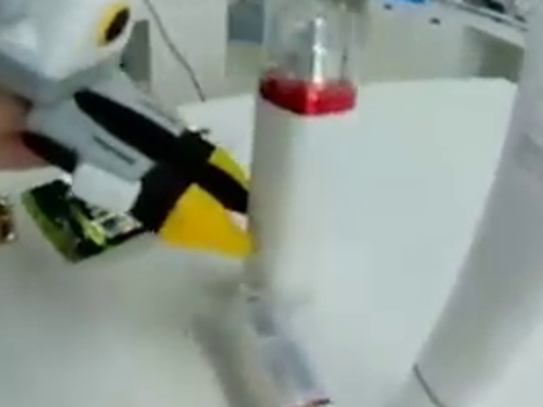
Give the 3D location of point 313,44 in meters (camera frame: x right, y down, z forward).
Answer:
(0.019, -0.067, 0.172)

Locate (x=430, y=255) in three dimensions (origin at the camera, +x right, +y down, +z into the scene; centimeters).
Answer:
(12.4, 3.8, 31.5)

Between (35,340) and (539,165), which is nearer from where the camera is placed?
(539,165)

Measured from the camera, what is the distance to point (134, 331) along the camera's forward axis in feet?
0.726

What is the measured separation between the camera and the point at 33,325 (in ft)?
0.696

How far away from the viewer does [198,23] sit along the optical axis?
74.66 inches

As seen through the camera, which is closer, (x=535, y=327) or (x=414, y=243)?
(x=535, y=327)

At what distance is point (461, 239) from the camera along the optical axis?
34.0cm

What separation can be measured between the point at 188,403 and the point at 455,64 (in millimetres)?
2508

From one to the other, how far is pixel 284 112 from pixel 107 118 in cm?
11.1

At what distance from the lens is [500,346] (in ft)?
0.442

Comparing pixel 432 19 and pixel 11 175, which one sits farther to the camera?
pixel 432 19

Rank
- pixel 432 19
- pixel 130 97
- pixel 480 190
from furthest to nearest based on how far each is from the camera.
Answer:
pixel 432 19
pixel 480 190
pixel 130 97

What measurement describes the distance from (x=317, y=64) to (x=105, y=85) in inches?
5.09

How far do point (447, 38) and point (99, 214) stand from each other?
2459mm

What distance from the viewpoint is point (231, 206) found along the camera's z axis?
10.04 inches

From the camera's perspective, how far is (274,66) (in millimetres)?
188

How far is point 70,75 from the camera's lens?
0.595 ft

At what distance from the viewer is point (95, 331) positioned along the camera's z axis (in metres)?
0.217

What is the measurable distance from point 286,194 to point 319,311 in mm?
89

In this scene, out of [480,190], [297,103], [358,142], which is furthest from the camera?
[358,142]

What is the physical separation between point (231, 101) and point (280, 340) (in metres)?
0.398

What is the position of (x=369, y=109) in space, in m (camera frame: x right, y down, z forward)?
(0.138, -0.131, 0.584)
